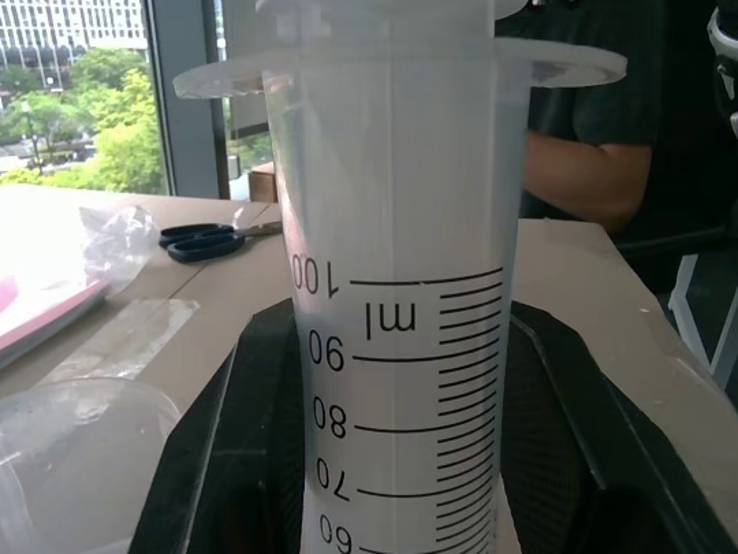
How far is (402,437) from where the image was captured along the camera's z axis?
0.244ft

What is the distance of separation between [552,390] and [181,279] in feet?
1.47

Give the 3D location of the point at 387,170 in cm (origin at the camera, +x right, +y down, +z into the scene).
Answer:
(0.2, -1.3, 6.5)

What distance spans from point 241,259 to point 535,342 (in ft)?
1.52

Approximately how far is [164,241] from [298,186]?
48.6 cm

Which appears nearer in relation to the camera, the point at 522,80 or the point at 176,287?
the point at 522,80

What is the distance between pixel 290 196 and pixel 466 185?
2.3 cm

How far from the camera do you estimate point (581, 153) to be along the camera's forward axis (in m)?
0.74

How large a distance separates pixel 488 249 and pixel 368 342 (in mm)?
20

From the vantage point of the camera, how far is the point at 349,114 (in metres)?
0.07

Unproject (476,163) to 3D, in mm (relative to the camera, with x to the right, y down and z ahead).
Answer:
(13, -14, 68)

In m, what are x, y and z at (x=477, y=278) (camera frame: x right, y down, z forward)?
(0.014, 0.000, 0.069)

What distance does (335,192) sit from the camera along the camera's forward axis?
0.219ft

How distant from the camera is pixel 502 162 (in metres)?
0.07

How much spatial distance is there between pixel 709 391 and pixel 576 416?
338 millimetres

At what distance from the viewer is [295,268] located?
0.08m

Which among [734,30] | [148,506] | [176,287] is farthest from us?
[176,287]

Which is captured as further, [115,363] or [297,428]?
[115,363]

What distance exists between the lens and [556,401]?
6.7 centimetres

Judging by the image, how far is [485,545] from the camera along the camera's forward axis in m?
0.09

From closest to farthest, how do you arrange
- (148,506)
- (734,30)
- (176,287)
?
(148,506)
(734,30)
(176,287)

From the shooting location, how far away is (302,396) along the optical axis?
0.08 m

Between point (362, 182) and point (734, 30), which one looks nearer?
point (362, 182)
